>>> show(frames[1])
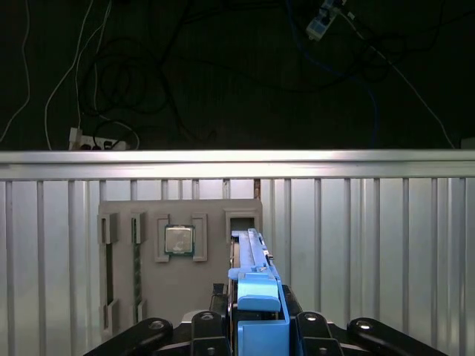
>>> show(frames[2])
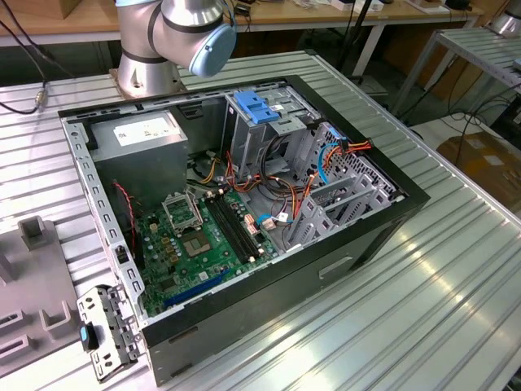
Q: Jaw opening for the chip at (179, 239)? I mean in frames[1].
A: 3.6cm.
